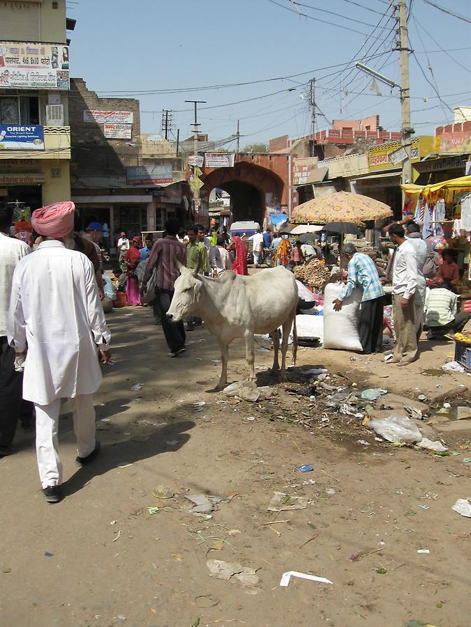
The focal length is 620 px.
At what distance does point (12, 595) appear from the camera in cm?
312

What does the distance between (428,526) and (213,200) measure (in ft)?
229

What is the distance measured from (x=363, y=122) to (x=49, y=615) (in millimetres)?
42985

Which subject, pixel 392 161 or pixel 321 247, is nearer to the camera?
pixel 392 161

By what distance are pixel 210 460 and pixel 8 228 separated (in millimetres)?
2560

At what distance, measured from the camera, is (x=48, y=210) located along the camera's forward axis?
13.9ft

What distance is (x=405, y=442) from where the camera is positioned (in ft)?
17.6

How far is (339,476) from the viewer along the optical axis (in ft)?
15.1

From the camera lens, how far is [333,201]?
13.6 metres

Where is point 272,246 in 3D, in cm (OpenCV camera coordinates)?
(145, -261, 2406)

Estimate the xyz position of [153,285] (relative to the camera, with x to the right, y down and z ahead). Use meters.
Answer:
(-1.19, -0.41, 8.96)

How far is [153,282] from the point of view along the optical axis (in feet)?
29.4

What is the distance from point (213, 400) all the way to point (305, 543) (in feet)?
9.13

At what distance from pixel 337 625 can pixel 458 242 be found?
41.0 ft

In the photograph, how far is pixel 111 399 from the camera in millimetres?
6453

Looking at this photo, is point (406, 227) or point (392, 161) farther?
point (392, 161)

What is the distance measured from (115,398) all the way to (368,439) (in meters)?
2.66

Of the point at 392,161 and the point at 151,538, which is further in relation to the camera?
the point at 392,161

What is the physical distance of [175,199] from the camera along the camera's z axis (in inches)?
1214

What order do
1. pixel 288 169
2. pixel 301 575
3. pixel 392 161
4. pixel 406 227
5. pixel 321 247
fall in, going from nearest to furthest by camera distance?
pixel 301 575, pixel 406 227, pixel 392 161, pixel 321 247, pixel 288 169

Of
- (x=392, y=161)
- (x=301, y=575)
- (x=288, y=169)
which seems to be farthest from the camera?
(x=288, y=169)

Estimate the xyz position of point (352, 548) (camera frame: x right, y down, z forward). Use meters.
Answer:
(0.68, 1.37, 3.57)

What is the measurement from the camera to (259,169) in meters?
38.8
